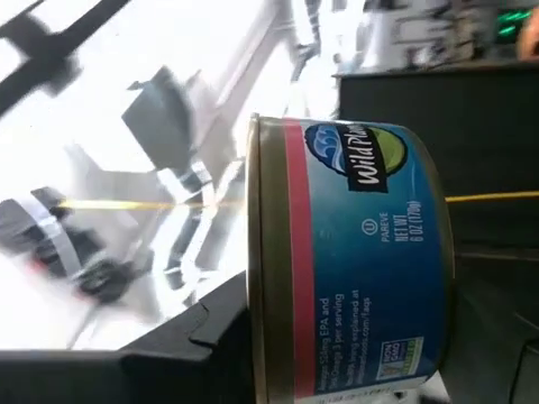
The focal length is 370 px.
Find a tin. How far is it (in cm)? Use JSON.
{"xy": [352, 273], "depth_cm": 7.8}
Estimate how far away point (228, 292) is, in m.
0.076
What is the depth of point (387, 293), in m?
0.079
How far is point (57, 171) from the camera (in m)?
1.892
